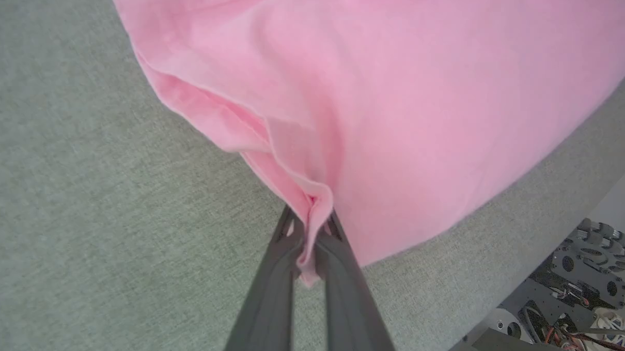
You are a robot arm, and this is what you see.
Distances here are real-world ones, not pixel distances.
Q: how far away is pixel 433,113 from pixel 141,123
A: 17 cm
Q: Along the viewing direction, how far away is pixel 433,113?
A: 15 cm
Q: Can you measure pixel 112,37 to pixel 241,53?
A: 9 cm
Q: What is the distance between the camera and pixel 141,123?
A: 14 cm
